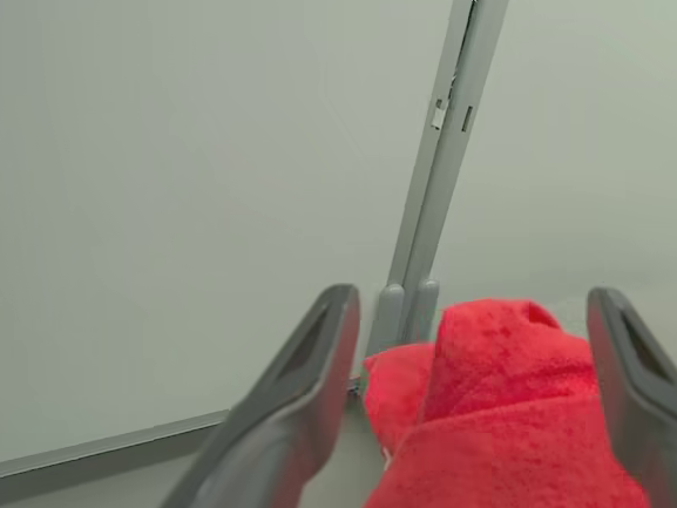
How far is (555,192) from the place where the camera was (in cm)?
90.7

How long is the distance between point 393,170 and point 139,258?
0.305 m

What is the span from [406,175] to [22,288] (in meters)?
0.426

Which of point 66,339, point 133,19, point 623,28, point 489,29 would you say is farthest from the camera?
point 623,28

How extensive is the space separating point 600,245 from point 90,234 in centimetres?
87.4

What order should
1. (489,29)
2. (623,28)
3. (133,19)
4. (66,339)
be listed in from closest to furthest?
(133,19) → (66,339) → (489,29) → (623,28)

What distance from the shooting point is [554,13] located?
0.728 m

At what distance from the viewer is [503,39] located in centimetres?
71.3

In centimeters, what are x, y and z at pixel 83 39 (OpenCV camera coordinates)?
(-19.9, -17.1, 50.4)

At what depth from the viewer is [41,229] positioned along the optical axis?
0.559m

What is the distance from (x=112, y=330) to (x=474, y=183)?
1.605 feet

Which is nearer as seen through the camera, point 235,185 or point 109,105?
point 109,105

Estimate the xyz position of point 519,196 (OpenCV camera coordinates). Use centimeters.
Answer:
(28.2, -9.2, 86.4)

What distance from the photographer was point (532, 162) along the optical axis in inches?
33.10

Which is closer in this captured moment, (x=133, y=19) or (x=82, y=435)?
(x=133, y=19)

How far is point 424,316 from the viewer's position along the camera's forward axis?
2.816ft

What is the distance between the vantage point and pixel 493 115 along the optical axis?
2.496 feet

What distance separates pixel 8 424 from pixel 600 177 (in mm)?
900

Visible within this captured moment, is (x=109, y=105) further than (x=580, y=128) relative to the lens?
No

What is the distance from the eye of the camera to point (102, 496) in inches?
27.74

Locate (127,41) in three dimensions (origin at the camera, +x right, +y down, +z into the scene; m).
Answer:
(-0.171, -0.176, 0.519)

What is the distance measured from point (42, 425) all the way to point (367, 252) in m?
0.403

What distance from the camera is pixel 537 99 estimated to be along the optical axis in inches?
30.87
